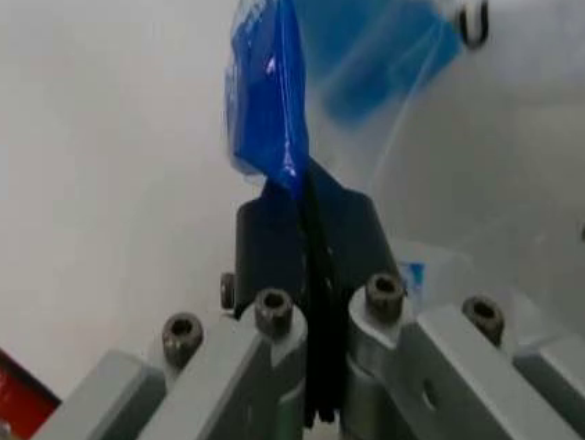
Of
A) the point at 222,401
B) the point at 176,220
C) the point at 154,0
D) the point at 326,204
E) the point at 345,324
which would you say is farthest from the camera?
the point at 176,220

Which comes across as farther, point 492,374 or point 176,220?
point 176,220

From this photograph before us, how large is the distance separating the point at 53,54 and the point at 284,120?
16.41 inches

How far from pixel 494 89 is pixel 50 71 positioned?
0.414m

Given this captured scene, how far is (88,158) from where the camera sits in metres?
0.499

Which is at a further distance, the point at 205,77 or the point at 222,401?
the point at 205,77

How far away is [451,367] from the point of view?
0.235ft

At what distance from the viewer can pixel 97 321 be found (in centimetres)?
67.0

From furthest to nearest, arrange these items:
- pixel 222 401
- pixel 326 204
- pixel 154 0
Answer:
1. pixel 154 0
2. pixel 326 204
3. pixel 222 401

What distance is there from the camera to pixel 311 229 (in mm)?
112

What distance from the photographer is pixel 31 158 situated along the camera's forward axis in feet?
1.666

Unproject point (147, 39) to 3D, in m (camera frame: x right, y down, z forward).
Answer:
(-0.139, -0.129, 0.413)

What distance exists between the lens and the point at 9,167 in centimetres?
51.9

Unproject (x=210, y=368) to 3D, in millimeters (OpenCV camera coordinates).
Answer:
(-13, 18, 72)

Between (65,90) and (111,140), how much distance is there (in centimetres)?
6.2

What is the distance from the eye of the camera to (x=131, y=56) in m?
0.425

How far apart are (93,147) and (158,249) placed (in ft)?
0.429

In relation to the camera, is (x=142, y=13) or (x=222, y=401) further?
(x=142, y=13)

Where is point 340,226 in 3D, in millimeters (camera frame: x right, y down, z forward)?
(11, 1, 108)

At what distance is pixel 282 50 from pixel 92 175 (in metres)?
0.469

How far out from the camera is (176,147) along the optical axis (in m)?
0.479

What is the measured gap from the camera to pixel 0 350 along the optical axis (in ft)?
2.555

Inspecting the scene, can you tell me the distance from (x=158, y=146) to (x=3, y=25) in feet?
0.588
